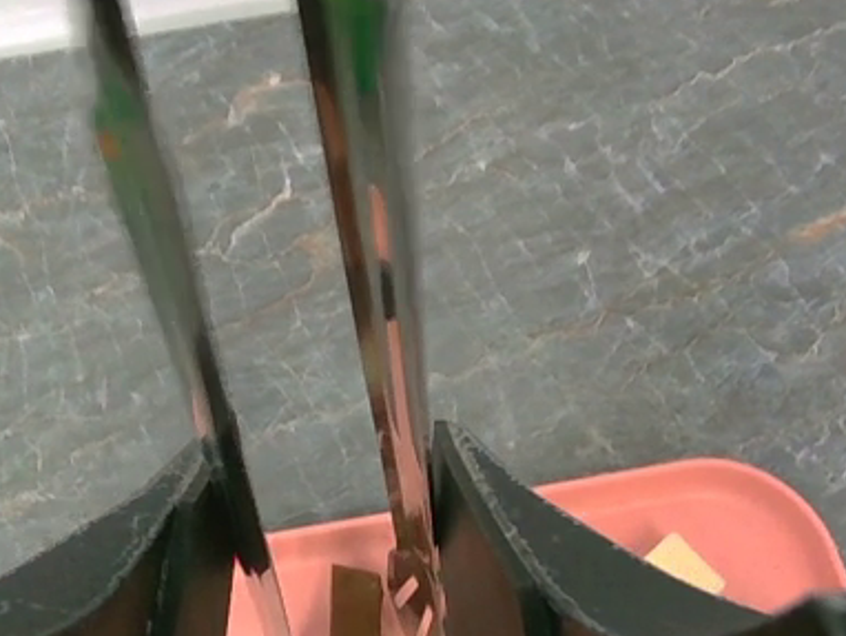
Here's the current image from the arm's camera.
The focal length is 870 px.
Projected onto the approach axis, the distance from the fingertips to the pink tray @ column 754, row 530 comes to 45 mm.
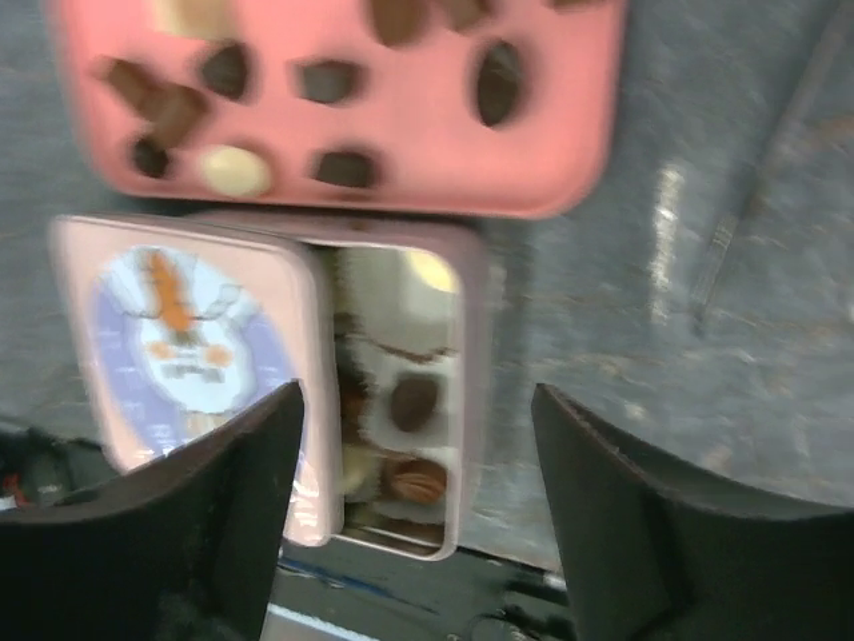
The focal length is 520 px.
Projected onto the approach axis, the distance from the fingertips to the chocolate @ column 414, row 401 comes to 80 mm.
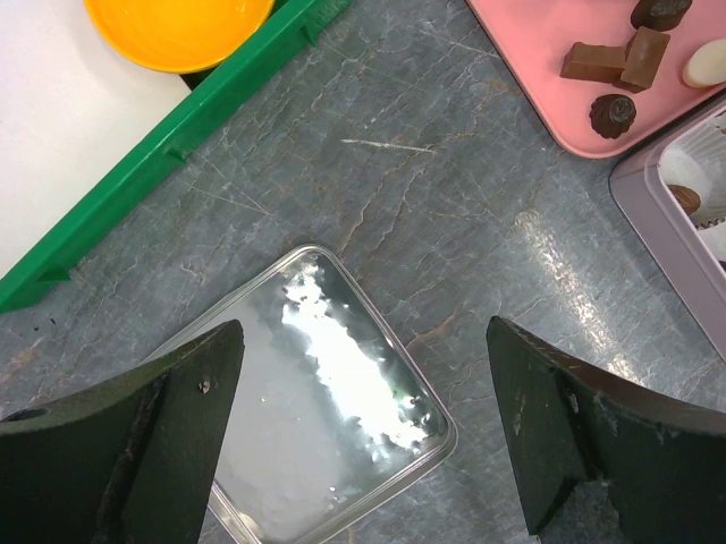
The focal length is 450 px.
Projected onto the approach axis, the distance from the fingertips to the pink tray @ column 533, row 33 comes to 241 mm.
